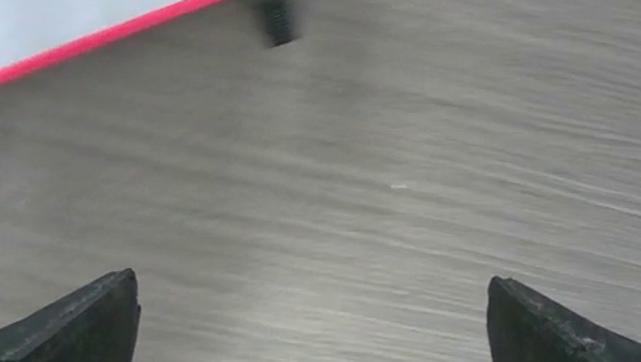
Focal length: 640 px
Need the farther of point 610,186 and point 506,351 from the camera.

point 610,186

Depth to point 628,257, please. Report lengths in millimeters.

around 298 millimetres

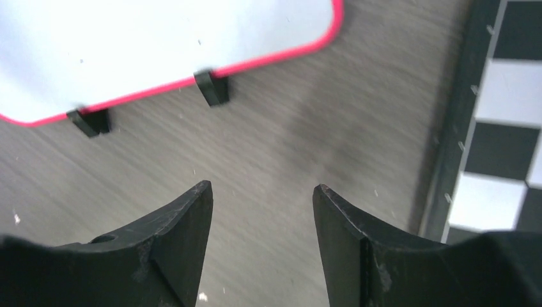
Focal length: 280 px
Need the farther of point 521,103 and point 164,263 from the camera.

point 521,103

Depth to point 484,183, please. Report lengths in millimeters.

around 176 millimetres

